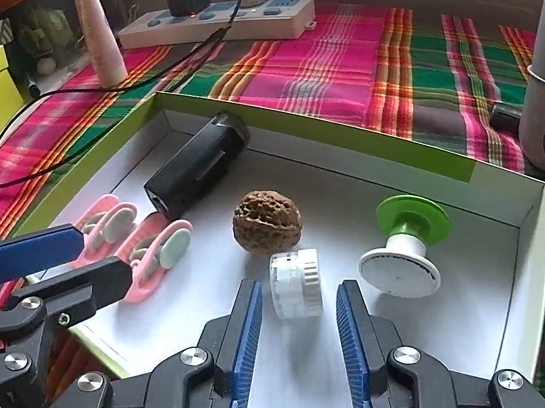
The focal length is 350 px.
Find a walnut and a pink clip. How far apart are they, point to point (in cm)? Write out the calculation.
Walnut: pixel (268, 218), depth ≈ 14.6 cm
Pink clip: pixel (149, 238), depth ≈ 16.1 cm
Gap across the image ≈ 6.2 cm
Depth gap = 16.1 − 14.6 = 1.5 cm
Straight-line distance = √(gap across the image² + depth gap²) = √(6.2² + 1.5²) = 6.4 cm
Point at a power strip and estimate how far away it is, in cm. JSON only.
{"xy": [277, 17], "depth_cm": 31.4}
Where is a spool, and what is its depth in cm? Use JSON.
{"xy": [412, 223], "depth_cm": 13.6}
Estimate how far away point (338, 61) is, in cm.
28.5
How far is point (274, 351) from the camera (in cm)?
13.3
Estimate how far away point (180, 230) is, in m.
0.161
